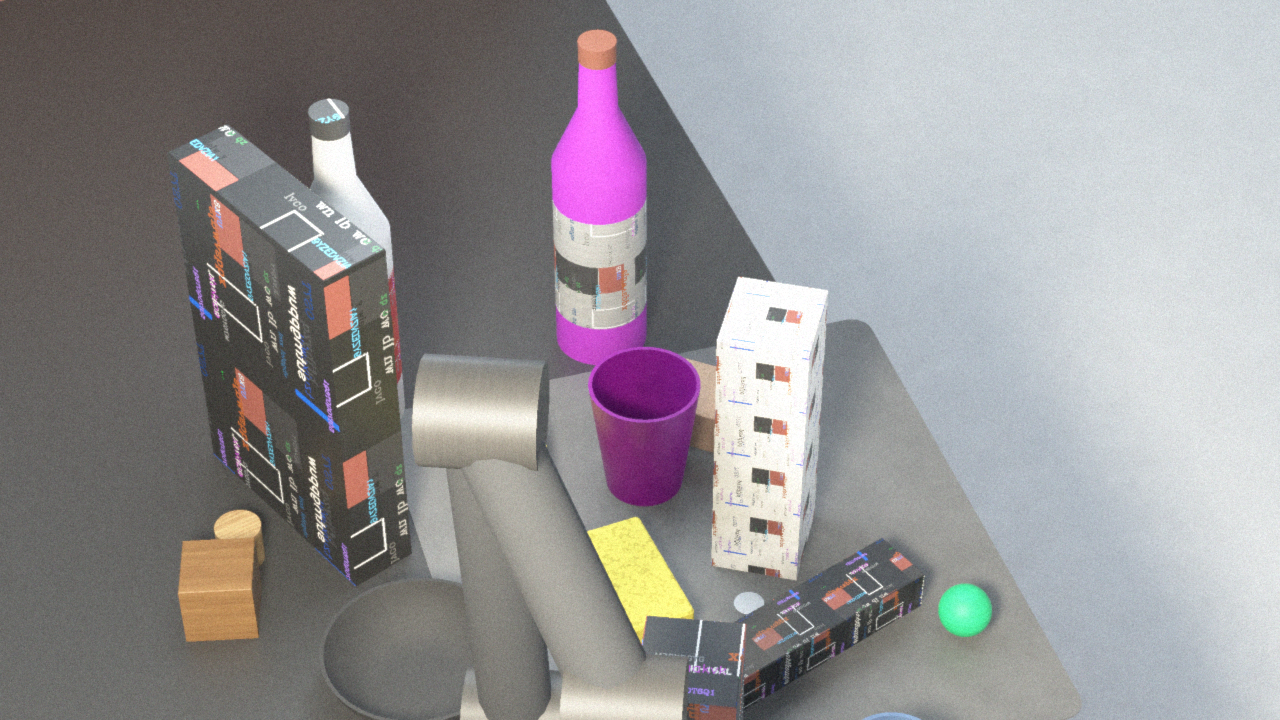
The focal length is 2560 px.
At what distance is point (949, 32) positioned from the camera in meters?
3.619

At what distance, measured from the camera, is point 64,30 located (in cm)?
251.4

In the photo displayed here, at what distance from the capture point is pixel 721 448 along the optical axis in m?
1.885

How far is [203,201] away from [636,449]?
0.380m

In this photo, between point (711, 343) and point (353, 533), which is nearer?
point (353, 533)

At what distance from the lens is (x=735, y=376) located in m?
1.835

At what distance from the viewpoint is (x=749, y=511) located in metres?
1.921

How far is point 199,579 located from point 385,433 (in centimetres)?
17.5

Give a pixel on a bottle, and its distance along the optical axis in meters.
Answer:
(599,216), 2.040 meters

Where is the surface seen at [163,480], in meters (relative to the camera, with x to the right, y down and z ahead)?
(-0.380, 0.096, 2.043)

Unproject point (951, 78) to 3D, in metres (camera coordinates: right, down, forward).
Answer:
(0.429, -0.388, 3.536)

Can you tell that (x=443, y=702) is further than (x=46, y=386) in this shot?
No

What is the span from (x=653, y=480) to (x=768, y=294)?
0.708 ft

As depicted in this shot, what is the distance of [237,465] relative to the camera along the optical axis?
2035 millimetres

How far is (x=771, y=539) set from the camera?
1.935 m

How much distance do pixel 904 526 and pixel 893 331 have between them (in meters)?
1.154

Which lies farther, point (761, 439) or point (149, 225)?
point (149, 225)

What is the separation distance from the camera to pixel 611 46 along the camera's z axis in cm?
196.8
